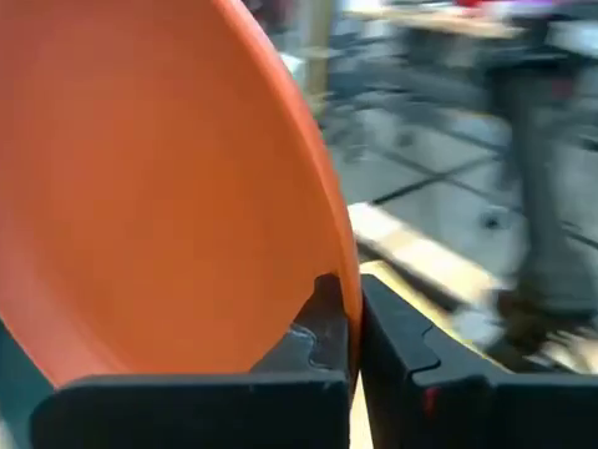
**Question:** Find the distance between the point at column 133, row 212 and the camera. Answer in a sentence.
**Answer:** Looking through the camera, the point at column 133, row 212 is about 14.9 cm away.

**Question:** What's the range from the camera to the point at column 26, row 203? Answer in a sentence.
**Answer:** The point at column 26, row 203 appears at a camera distance of 16.6 cm.

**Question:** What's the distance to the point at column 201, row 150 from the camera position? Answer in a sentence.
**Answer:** Seen from the camera, the point at column 201, row 150 lies at a depth of 12.5 cm.

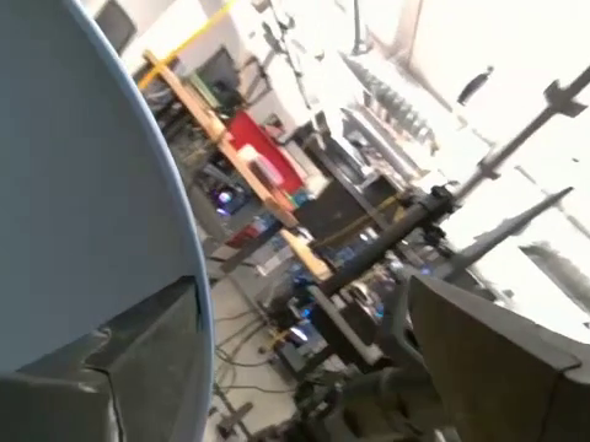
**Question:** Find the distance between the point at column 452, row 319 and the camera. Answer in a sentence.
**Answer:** Looking through the camera, the point at column 452, row 319 is about 8.7 cm away.

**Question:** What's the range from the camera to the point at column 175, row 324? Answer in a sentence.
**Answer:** The point at column 175, row 324 appears at a camera distance of 8.0 cm.

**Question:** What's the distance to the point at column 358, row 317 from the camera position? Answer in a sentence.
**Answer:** Seen from the camera, the point at column 358, row 317 lies at a depth of 94.7 cm.

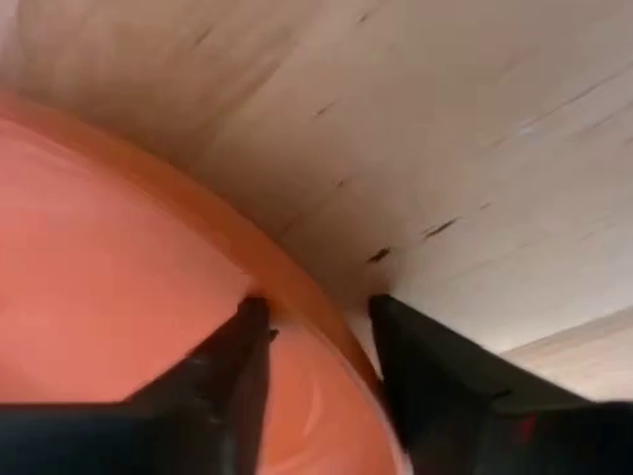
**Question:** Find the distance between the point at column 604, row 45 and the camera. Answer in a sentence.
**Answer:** Looking through the camera, the point at column 604, row 45 is about 7.2 cm away.

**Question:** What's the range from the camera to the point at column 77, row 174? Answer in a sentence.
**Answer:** The point at column 77, row 174 appears at a camera distance of 9.2 cm.

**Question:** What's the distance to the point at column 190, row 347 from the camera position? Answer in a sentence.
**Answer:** Seen from the camera, the point at column 190, row 347 lies at a depth of 11.8 cm.

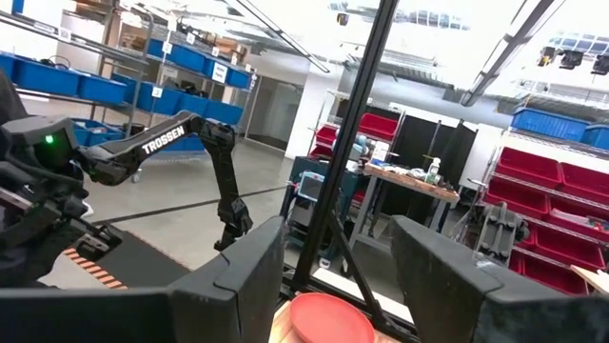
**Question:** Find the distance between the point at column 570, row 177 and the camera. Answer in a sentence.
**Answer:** Looking through the camera, the point at column 570, row 177 is about 312.3 cm away.

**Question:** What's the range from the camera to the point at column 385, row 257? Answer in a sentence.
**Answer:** The point at column 385, row 257 appears at a camera distance of 331.0 cm.

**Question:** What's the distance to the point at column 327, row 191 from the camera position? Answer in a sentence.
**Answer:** Seen from the camera, the point at column 327, row 191 lies at a depth of 77.1 cm.

